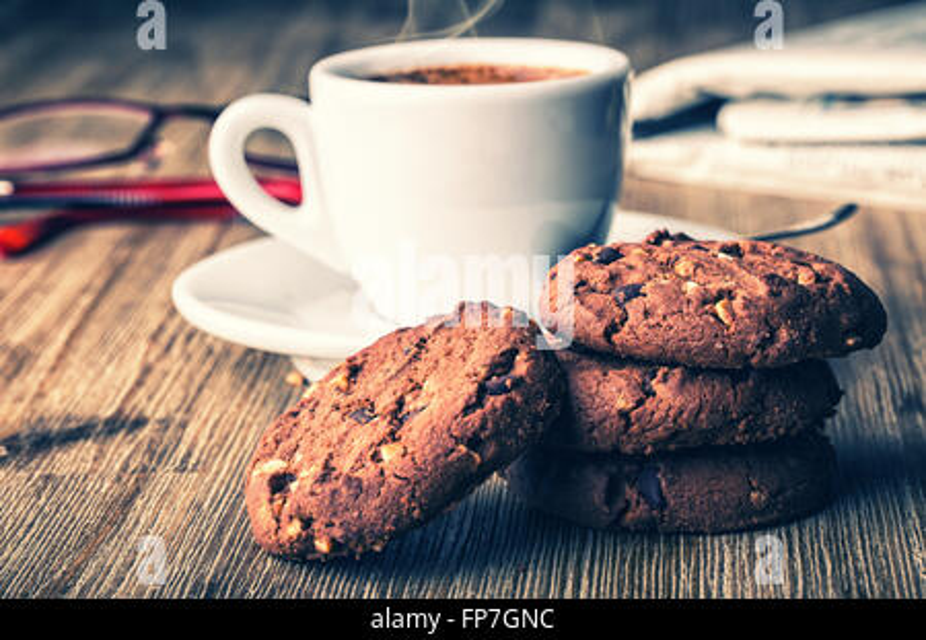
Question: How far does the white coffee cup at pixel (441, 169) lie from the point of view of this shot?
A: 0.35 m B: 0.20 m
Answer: A: 0.35 m

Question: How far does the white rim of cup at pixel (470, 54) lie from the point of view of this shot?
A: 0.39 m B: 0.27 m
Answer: A: 0.39 m

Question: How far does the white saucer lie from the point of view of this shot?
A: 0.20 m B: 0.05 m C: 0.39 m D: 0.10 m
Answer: C: 0.39 m

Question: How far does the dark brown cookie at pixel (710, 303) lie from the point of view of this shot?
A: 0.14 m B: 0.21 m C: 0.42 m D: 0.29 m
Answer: D: 0.29 m

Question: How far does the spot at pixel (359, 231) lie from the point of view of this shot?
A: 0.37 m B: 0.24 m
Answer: A: 0.37 m

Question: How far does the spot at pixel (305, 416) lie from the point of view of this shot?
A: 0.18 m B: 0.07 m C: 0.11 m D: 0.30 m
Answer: D: 0.30 m

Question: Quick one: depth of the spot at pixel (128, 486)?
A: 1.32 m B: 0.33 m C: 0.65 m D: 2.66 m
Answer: B: 0.33 m

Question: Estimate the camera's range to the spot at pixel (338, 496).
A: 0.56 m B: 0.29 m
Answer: B: 0.29 m

